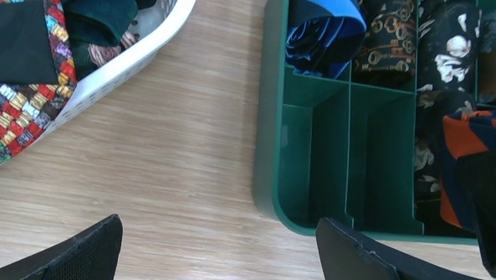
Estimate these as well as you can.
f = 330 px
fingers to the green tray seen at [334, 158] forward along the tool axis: 0.11 meters
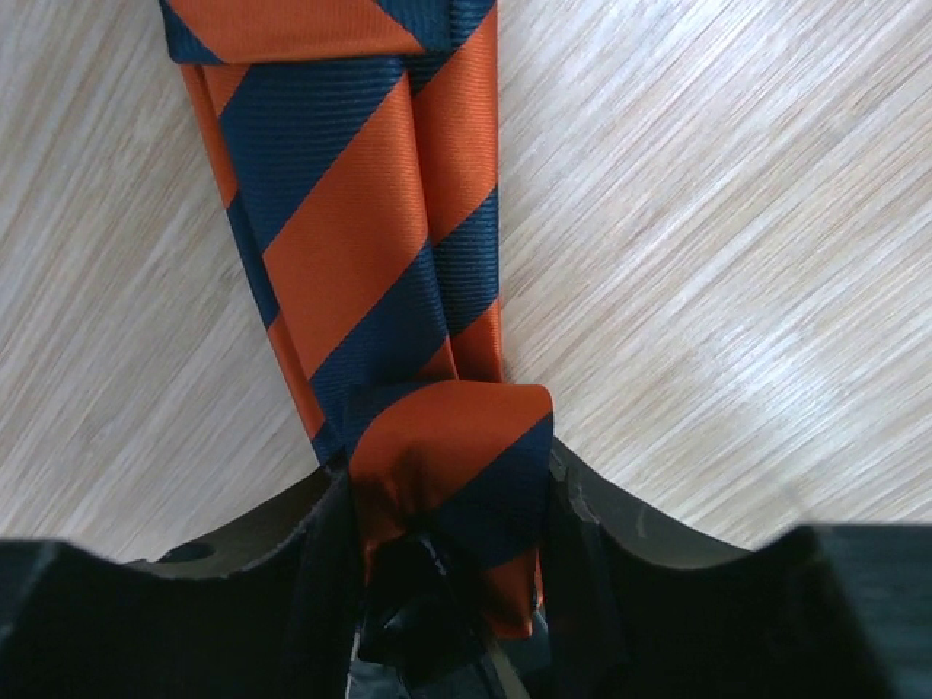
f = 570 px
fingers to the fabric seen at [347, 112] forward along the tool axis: 0.01 meters
